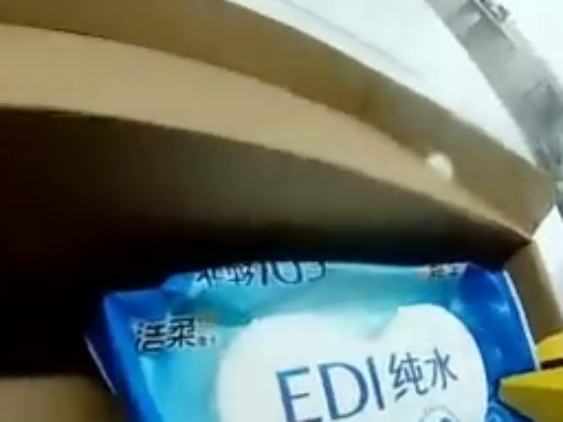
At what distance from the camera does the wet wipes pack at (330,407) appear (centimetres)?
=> around 12.2 cm
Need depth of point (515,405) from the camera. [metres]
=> around 0.162 m
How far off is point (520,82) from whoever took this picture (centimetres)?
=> around 408.6 cm
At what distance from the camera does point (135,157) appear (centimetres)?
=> around 9.4 cm
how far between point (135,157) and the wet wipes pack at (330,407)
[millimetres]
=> around 86 mm
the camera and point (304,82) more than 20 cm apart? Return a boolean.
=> true
